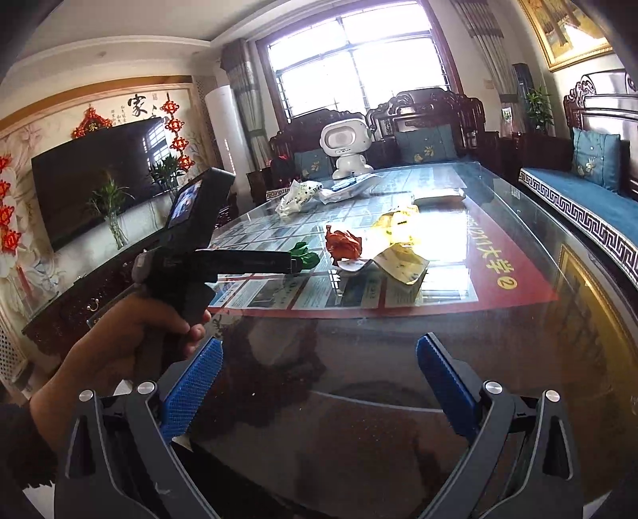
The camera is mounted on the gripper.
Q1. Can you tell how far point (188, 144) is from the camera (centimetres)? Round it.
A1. approximately 216 cm

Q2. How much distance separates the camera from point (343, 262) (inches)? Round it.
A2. approximately 12 in

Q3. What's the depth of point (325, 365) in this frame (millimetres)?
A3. approximately 188 mm

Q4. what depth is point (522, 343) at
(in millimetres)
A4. approximately 137 mm

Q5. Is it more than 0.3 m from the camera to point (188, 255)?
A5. no

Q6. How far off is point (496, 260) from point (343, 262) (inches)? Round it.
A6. approximately 8 in

